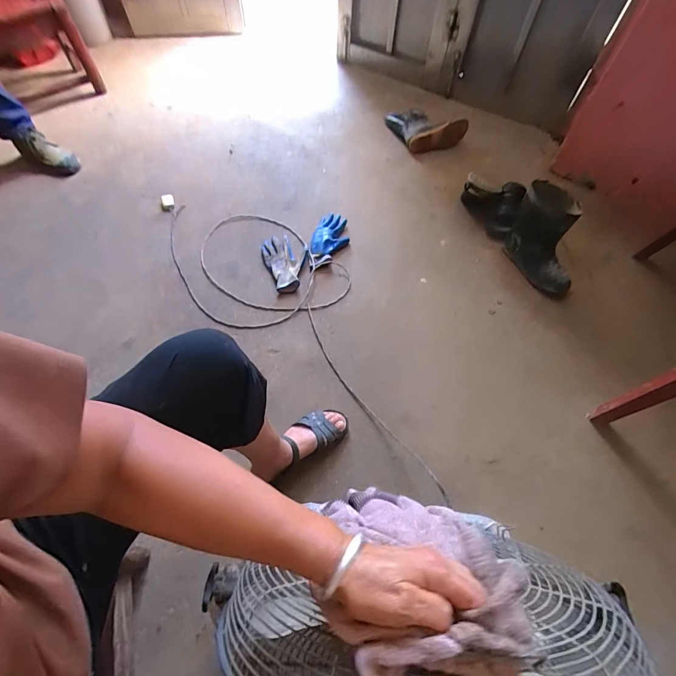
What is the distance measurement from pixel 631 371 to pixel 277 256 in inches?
41.29

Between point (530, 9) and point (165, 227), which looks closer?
point (165, 227)

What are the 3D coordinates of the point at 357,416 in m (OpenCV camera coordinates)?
(0.047, 0.194, 0.897)

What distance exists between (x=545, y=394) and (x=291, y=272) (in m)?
0.78

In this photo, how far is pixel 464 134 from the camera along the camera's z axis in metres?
1.51

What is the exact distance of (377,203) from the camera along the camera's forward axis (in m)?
1.37

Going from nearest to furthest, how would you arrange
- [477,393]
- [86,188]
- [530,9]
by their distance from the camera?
[477,393] < [86,188] < [530,9]

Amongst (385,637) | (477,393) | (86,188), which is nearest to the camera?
(385,637)

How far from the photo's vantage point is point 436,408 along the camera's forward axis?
3.001 feet

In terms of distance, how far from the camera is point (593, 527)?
2.594ft

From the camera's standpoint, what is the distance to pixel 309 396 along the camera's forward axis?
0.93m

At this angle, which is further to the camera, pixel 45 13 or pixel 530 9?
pixel 530 9

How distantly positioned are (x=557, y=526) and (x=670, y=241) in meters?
0.96

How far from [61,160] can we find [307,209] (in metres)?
0.81

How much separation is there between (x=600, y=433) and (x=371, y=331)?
62.8 centimetres

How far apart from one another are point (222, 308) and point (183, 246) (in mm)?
292

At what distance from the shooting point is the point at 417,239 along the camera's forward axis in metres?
1.22

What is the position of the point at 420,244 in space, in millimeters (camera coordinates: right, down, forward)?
(277, -313, 1214)

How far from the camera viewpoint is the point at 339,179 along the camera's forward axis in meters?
1.37

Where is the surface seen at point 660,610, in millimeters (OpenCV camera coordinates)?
(619, 523, 699)

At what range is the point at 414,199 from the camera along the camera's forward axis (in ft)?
4.67

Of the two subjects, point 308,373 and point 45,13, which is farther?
point 45,13

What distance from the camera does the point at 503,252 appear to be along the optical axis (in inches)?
47.13
